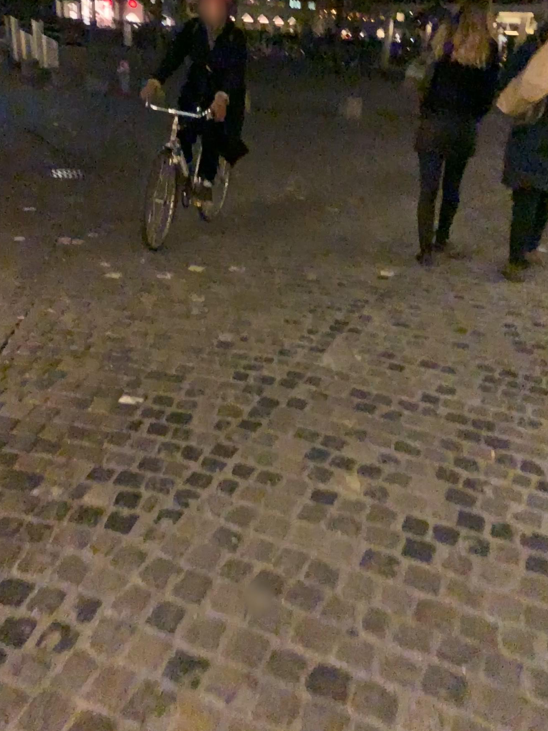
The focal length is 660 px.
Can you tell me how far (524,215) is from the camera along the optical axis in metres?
4.19

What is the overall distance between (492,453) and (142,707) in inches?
60.0

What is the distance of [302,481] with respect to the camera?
2.17m

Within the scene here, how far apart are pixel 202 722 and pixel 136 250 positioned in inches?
145

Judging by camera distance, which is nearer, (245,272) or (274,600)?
(274,600)

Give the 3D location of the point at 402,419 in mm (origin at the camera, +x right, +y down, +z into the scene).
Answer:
(502, 210, 2601)

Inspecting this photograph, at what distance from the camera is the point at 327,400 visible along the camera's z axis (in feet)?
8.86

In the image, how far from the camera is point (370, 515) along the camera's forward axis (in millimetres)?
2026

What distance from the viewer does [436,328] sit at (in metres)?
3.52

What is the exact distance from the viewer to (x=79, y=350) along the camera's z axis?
9.87ft

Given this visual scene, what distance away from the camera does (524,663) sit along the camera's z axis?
5.06 feet

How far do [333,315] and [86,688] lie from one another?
2.50 meters

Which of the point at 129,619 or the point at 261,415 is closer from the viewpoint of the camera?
the point at 129,619

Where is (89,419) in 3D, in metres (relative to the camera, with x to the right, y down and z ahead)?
(-0.68, 0.20, 2.44)

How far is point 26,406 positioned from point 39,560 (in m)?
0.88

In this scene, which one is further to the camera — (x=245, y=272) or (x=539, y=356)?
(x=245, y=272)

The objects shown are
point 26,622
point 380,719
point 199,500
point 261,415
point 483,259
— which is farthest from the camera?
point 483,259

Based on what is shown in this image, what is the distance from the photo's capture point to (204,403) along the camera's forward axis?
2611mm

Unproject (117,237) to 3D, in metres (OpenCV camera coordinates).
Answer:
(-1.15, -0.94, 4.88)

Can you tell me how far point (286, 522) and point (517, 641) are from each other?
69 cm

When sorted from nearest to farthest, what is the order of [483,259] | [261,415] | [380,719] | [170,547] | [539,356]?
[380,719], [170,547], [261,415], [539,356], [483,259]

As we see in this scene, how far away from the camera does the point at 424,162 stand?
171 inches

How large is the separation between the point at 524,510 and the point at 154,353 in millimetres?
1695
